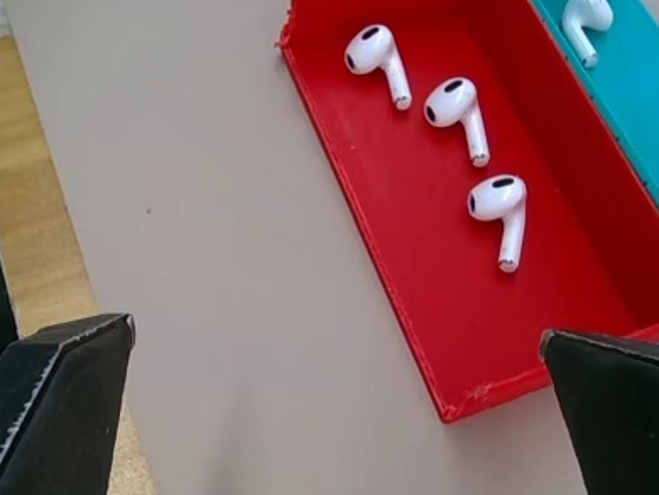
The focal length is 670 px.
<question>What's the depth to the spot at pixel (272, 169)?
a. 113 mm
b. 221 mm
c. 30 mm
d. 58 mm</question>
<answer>b.</answer>
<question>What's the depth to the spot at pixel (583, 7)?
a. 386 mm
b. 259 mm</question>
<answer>b.</answer>
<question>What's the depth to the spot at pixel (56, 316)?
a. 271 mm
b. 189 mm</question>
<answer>b.</answer>
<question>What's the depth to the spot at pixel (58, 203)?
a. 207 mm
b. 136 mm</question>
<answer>a.</answer>
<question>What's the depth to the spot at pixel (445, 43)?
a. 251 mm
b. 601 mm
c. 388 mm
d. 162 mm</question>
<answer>a.</answer>
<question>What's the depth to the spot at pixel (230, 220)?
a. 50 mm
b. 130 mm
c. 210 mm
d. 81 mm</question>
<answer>c.</answer>
